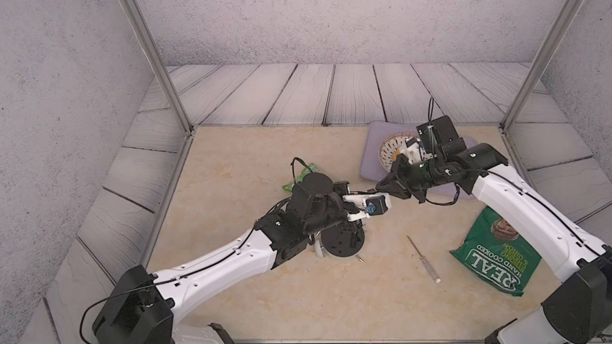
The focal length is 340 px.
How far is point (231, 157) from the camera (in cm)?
116.0
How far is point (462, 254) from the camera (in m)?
0.895
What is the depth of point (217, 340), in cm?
63.4
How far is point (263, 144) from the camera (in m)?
1.199
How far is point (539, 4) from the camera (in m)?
0.933
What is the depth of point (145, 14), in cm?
95.2
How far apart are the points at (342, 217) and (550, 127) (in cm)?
78.2
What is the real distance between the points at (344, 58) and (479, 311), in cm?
78.8
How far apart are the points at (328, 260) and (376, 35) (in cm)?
66.2
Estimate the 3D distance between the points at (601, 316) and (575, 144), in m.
0.642
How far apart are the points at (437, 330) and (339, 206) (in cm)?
41.6
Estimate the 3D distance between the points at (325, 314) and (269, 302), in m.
0.144
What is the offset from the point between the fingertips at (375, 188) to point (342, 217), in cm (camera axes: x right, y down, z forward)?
-7.9, 4.3, -11.2
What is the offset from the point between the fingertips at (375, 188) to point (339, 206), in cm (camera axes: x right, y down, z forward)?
-8.5, 2.2, -11.5
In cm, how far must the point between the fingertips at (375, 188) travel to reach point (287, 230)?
26.2
